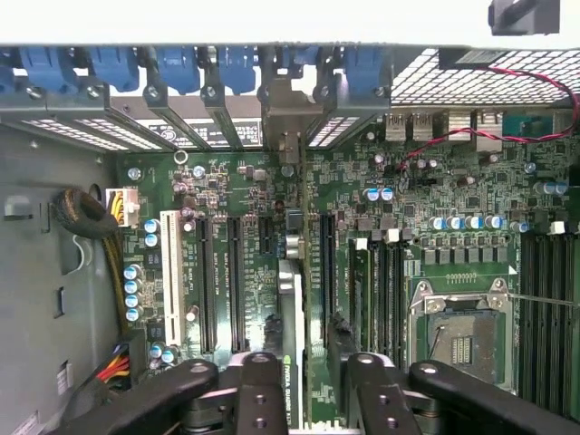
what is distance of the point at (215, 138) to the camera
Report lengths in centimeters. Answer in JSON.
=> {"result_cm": 21.2}
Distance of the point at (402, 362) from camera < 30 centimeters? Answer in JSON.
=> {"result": true}
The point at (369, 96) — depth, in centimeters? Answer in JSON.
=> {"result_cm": 13.0}
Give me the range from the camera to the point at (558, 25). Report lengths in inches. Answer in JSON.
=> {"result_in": 3.6}
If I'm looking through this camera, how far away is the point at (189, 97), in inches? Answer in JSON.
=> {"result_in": 5.1}
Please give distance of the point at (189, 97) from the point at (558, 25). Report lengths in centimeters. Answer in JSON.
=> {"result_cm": 11.2}
